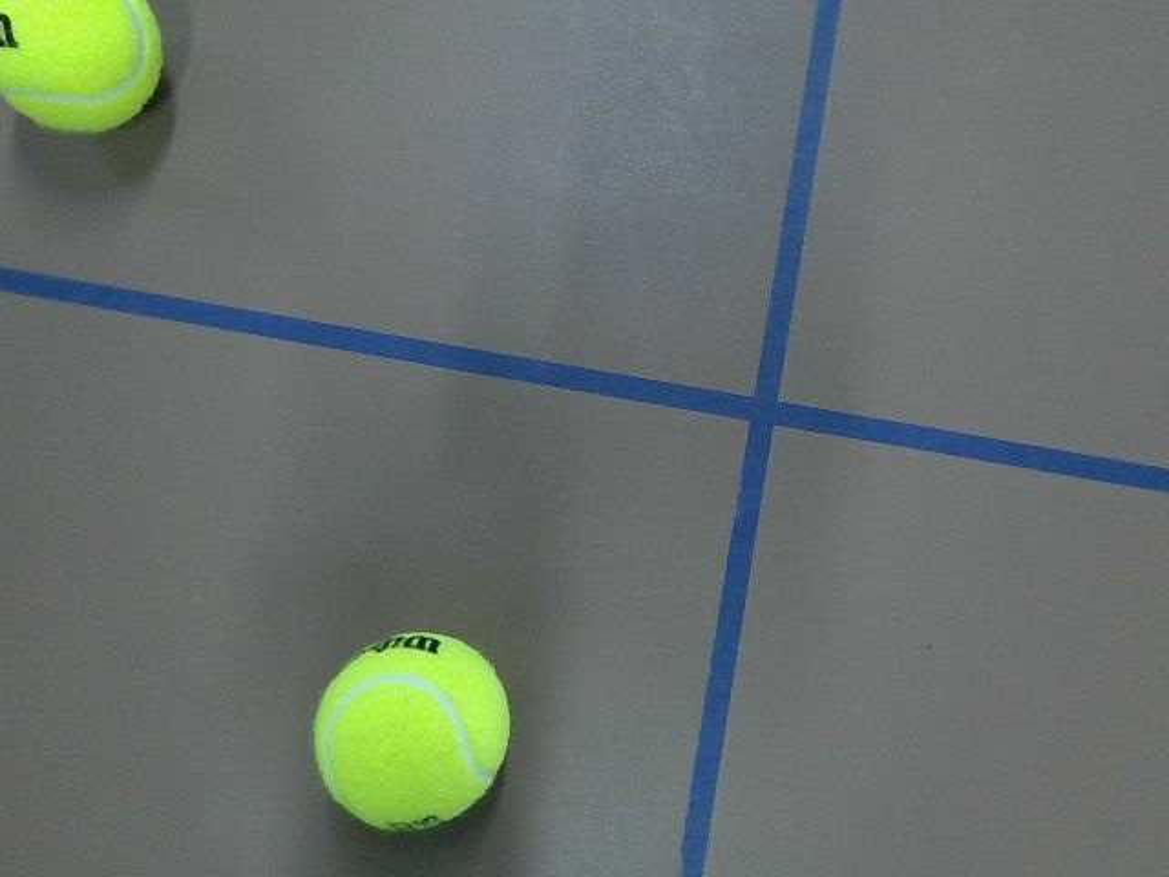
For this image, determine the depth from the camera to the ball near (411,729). About 0.282 metres from the camera.
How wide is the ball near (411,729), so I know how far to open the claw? Roughly 0.067 metres.
